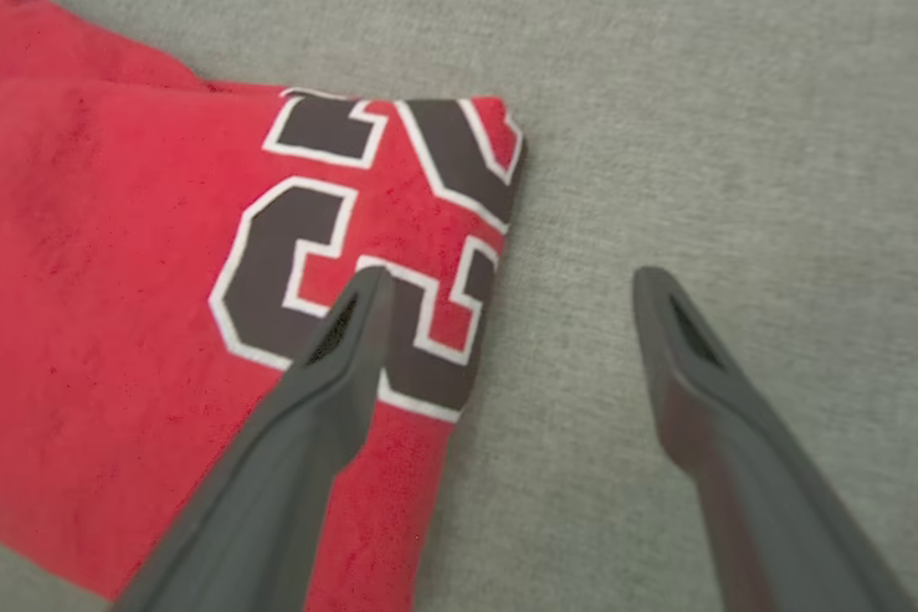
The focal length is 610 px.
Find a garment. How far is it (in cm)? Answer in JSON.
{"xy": [60, 229], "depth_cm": 15.1}
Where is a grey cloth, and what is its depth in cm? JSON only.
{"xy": [882, 46], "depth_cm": 17.4}
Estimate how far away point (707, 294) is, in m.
0.162
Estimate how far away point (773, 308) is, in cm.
15.9
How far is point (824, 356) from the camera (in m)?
0.155
